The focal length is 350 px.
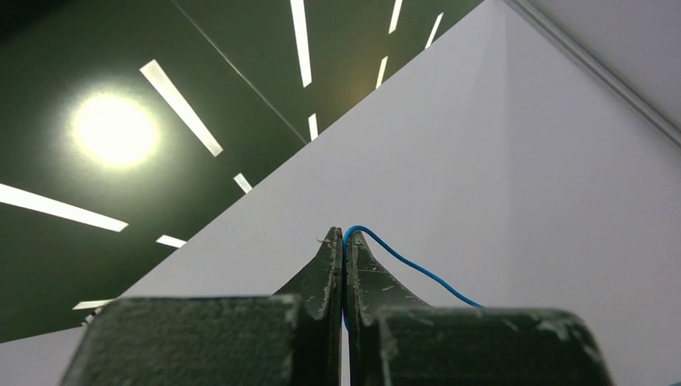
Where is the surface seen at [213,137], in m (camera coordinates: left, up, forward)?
(0.852, 0.358, 2.218)

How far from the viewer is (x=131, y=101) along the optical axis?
168.0 centimetres

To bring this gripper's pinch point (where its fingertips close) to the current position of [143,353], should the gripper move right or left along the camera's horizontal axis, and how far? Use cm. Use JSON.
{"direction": "left", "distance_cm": 1.8}

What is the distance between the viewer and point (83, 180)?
176.6 cm

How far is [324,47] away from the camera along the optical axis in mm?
2388

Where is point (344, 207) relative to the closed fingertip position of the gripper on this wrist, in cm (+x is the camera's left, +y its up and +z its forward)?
(0.4, -1.1, 61.3)

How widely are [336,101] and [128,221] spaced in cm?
177.2

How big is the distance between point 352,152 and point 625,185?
0.635 meters

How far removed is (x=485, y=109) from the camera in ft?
2.718

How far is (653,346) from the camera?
0.031m

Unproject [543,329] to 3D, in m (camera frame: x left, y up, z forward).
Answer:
(-0.019, -0.013, 0.032)

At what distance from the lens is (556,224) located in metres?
0.766

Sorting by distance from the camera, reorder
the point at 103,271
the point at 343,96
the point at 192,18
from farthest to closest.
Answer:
the point at 343,96, the point at 103,271, the point at 192,18

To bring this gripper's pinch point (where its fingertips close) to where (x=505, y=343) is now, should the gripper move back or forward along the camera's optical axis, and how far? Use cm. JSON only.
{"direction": "back", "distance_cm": 11.7}

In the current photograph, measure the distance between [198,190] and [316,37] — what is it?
1321 millimetres

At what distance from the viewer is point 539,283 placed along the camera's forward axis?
2.410ft

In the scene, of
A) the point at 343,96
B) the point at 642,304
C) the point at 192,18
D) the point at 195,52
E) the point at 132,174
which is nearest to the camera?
the point at 642,304

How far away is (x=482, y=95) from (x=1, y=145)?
1.844m

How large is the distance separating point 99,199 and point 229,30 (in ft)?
3.817

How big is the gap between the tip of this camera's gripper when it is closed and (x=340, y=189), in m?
0.623

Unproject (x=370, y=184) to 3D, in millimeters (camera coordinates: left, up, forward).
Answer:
(-54, 19, 775)

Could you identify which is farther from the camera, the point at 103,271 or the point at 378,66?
the point at 378,66

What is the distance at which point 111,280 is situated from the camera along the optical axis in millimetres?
2386

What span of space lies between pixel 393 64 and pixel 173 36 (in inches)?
79.75

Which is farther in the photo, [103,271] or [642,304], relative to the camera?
[103,271]

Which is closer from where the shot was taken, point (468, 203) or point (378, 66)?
point (468, 203)

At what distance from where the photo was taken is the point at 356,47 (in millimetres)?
2620
